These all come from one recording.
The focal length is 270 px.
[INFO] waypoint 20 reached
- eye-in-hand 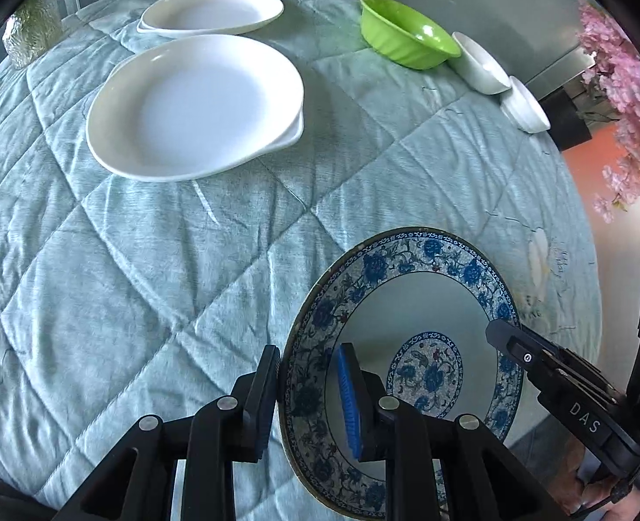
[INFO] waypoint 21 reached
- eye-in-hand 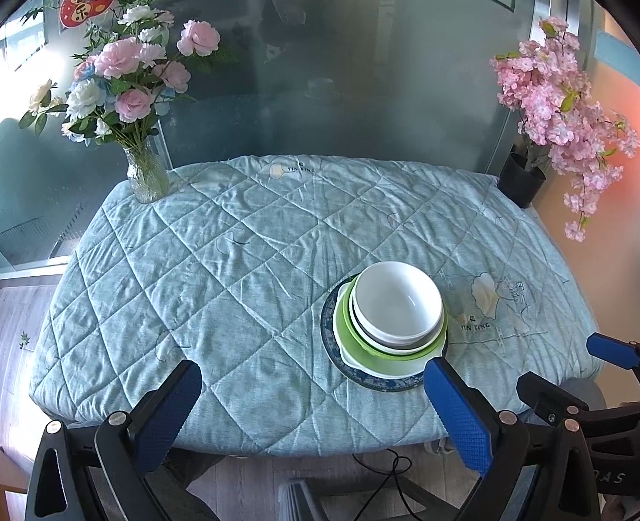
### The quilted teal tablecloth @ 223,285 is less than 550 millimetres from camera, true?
yes

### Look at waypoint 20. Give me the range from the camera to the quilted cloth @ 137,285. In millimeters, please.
119 millimetres.

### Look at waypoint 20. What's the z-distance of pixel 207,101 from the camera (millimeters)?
Maybe 154 millimetres.

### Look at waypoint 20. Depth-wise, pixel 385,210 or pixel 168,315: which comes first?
Pixel 168,315, I think.

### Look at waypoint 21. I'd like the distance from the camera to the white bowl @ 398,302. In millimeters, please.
The camera is 291 millimetres from the white bowl @ 398,302.

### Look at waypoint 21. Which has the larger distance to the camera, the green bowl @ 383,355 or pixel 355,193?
Pixel 355,193 is further away.

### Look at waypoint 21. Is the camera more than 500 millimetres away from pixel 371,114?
yes

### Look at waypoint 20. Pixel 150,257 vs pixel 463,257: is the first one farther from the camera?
no

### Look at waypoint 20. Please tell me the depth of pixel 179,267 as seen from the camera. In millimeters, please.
It's roughly 129 millimetres from the lens.

